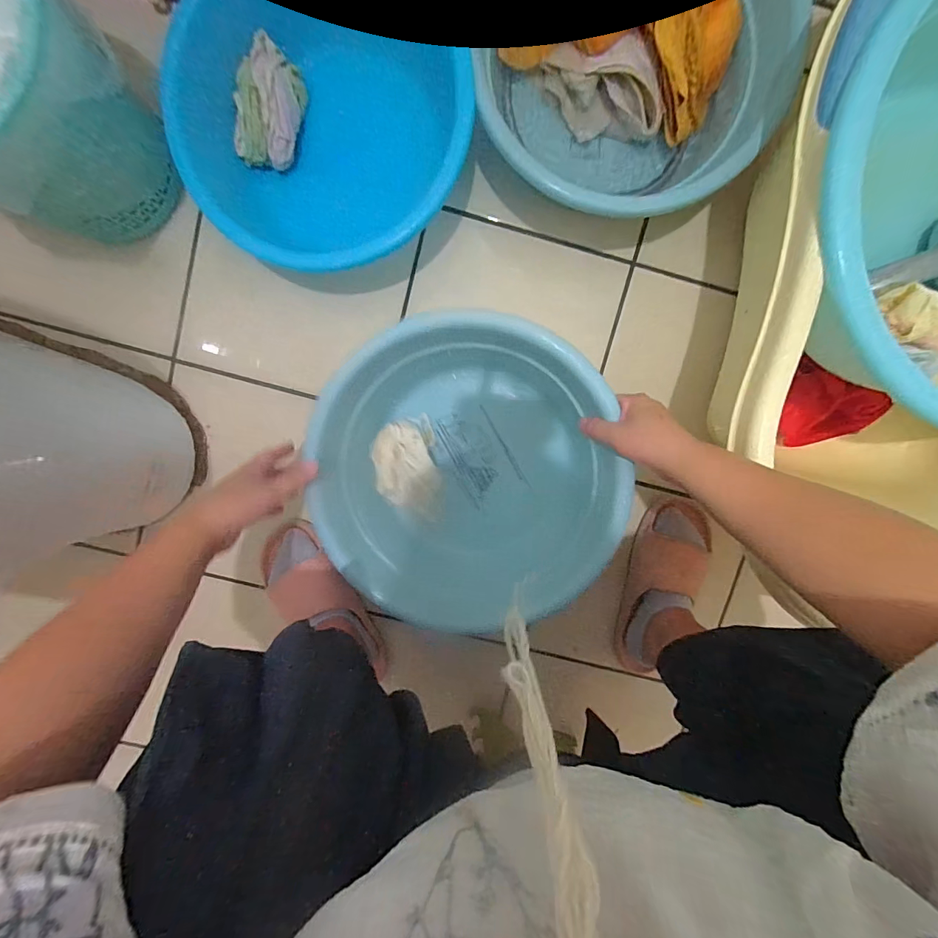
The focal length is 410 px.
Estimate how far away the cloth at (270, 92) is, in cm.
52.5
